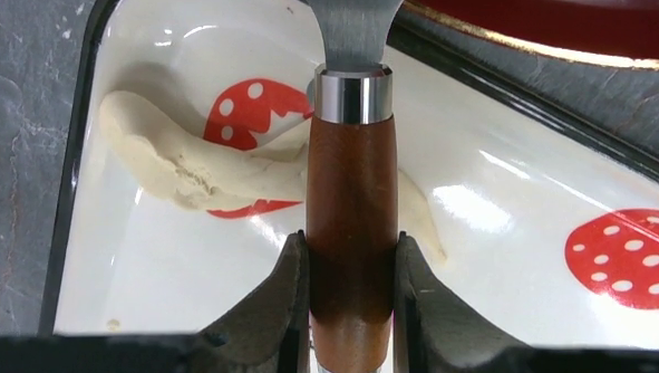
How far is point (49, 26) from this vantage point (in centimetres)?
16.6

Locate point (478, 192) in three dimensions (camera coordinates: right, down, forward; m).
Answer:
(0.050, 0.002, 0.159)

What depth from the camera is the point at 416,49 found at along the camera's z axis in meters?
0.132

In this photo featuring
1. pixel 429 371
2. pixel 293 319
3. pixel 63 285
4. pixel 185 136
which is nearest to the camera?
pixel 429 371

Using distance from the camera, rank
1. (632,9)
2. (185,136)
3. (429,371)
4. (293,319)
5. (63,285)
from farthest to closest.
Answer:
(63,285) → (185,136) → (632,9) → (293,319) → (429,371)

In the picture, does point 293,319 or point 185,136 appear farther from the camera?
point 185,136

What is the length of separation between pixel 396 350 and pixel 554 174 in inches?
3.14

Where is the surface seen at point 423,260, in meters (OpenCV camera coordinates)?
(0.025, 0.020, 0.128)

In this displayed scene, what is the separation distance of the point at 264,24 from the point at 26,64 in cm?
9.3

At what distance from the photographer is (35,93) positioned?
18.0 cm

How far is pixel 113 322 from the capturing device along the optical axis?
0.732 ft

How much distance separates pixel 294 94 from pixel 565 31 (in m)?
0.080

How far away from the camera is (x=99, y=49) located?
146 millimetres

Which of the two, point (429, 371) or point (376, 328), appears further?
point (376, 328)

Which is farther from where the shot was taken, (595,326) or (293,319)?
(595,326)

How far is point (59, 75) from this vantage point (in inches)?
6.86

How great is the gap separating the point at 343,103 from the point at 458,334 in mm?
58

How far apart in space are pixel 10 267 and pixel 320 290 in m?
0.168

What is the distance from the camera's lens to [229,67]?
155 mm

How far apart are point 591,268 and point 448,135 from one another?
72mm

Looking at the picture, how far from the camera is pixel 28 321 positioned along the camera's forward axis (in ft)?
0.789

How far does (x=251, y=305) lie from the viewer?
0.319 ft

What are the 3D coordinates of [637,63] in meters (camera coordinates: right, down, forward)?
(0.073, -0.029, 0.109)
